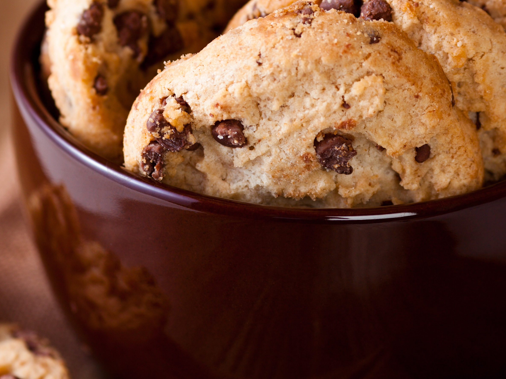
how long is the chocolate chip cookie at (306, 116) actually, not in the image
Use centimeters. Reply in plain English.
In real life, the chocolate chip cookie at (306, 116) is about 6.2 centimetres long.
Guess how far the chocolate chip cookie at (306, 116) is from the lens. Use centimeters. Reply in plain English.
From the lens, the chocolate chip cookie at (306, 116) is about 22.8 centimetres away.
